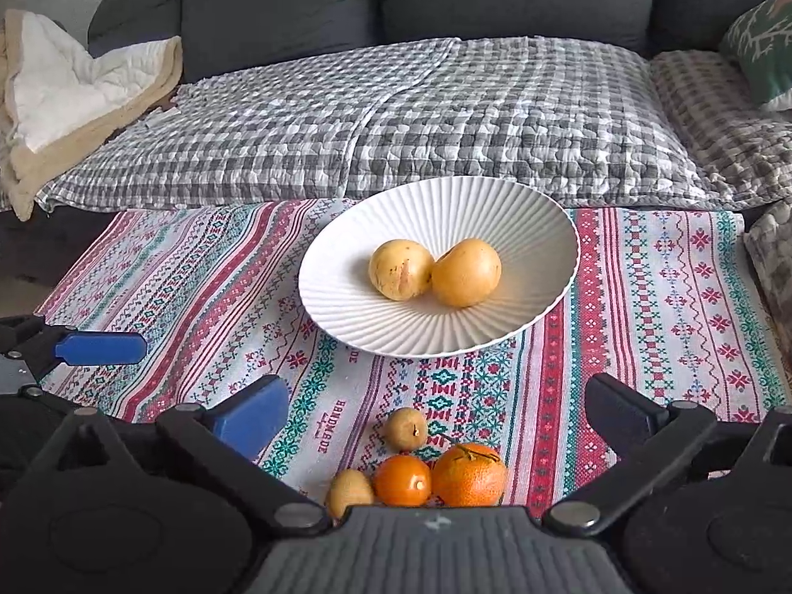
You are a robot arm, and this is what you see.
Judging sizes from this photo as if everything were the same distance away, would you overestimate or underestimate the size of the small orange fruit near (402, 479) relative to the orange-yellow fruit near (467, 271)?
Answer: overestimate
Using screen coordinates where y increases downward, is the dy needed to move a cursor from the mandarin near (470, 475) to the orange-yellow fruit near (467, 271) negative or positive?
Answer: negative
